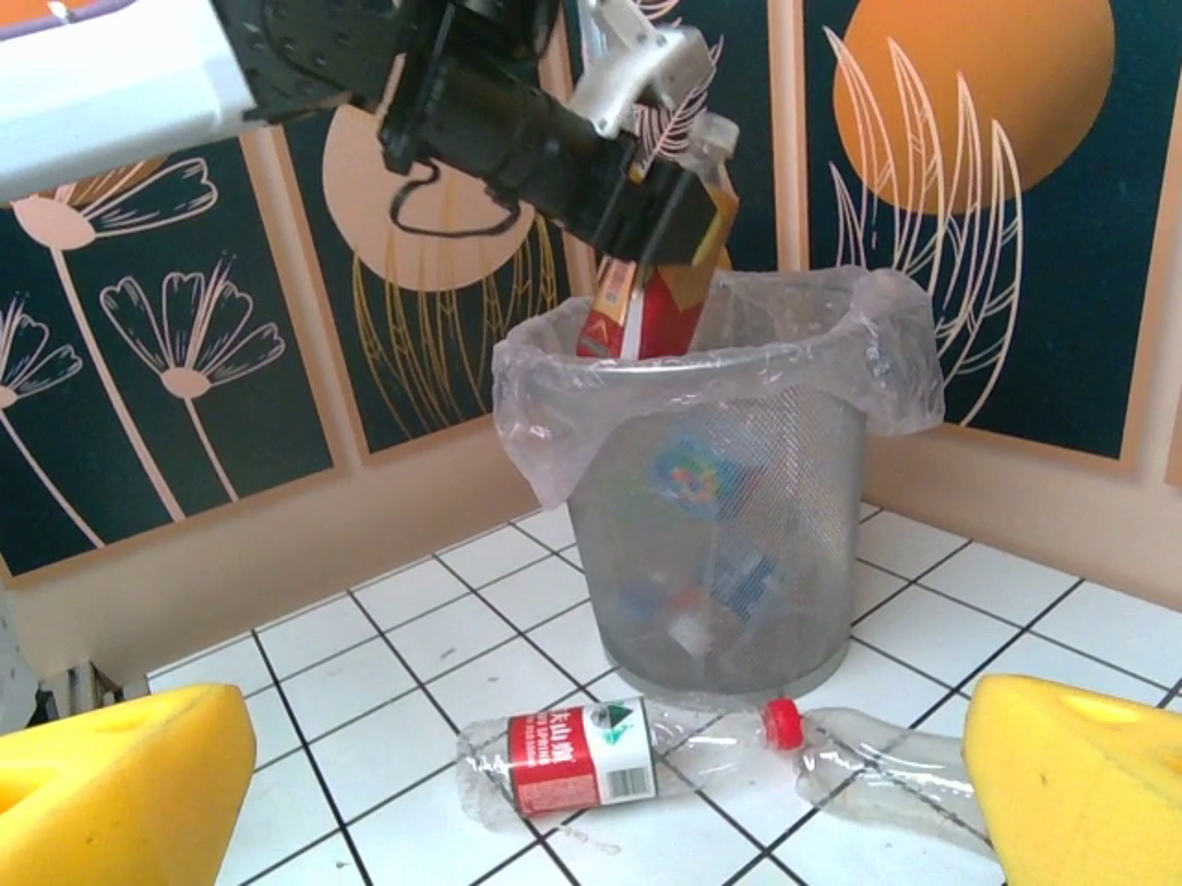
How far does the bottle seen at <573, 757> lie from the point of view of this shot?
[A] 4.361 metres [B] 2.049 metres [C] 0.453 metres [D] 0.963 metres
C
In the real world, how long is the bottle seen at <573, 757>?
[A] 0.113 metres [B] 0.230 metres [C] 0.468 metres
B
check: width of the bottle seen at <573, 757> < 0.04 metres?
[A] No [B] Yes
A
